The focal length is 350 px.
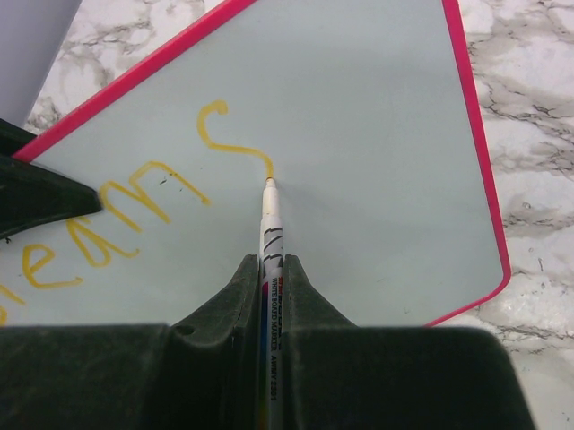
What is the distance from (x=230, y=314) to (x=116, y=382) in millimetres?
54

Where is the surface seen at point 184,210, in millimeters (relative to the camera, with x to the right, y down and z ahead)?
(-54, -3, 182)

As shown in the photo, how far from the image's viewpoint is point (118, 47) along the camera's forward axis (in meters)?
0.521

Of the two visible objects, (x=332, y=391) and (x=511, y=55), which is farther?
(x=511, y=55)

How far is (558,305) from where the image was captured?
0.287m

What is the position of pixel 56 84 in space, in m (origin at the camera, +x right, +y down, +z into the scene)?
(-0.369, -0.209, 0.550)

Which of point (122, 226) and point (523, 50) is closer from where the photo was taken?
point (122, 226)

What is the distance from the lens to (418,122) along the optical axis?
0.176m

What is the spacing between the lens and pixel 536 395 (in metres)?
0.279

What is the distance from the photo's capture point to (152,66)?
5.44 inches

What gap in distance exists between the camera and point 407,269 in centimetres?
24.3

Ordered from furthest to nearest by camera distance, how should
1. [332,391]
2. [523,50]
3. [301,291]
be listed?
[523,50], [301,291], [332,391]

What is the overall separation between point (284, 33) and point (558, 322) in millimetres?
309

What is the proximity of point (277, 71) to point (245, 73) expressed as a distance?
0.044 ft

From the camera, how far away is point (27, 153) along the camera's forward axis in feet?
0.494

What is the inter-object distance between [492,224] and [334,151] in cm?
13.2

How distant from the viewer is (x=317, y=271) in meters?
0.226

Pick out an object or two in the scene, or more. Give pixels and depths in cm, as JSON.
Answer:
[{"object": "marker", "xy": [268, 225], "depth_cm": 15.5}]
